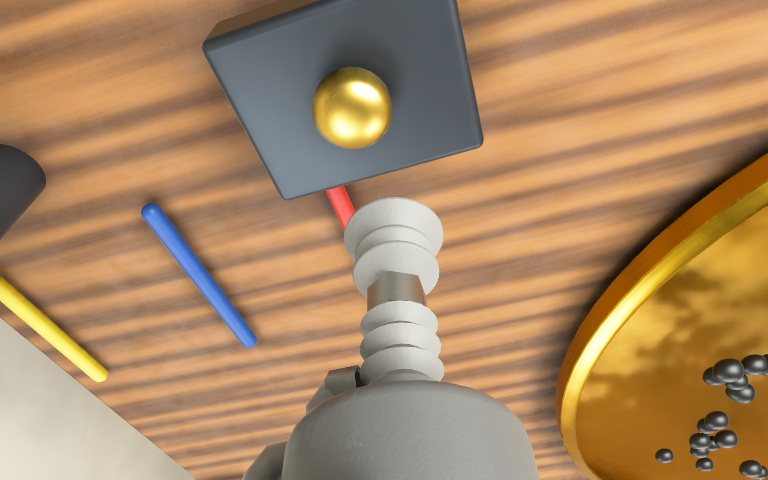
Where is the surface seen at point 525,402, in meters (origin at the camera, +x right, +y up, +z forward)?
(0.188, -0.215, 0.660)

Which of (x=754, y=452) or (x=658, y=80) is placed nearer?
(x=658, y=80)

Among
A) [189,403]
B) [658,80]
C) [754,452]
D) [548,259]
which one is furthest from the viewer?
[754,452]

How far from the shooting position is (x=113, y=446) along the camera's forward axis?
1783 millimetres

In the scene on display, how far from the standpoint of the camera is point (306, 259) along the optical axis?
485 millimetres

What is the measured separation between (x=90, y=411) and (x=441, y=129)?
187.3 cm

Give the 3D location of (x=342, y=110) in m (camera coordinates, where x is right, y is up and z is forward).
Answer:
(-0.024, 0.075, 0.288)

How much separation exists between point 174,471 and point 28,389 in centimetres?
76.6

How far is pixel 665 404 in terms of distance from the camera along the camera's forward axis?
0.64 meters

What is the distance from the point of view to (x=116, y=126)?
0.39 meters

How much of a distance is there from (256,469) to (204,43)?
0.27 m

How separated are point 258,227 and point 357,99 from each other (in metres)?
0.21

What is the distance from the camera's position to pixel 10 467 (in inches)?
55.46

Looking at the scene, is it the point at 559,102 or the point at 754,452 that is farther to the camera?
the point at 754,452

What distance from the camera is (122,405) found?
0.63 m

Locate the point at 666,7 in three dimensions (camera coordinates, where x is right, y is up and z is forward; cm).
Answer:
(19.6, 16.2, 34.6)

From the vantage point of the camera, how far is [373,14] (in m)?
0.28

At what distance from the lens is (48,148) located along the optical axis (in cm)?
40.0

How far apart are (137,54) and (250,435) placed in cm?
52.5

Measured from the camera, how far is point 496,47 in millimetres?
360

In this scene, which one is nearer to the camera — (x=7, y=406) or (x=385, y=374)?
(x=385, y=374)

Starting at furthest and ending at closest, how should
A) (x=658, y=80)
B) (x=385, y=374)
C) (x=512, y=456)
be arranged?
(x=658, y=80), (x=385, y=374), (x=512, y=456)

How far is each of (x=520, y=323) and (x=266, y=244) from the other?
29.1 cm
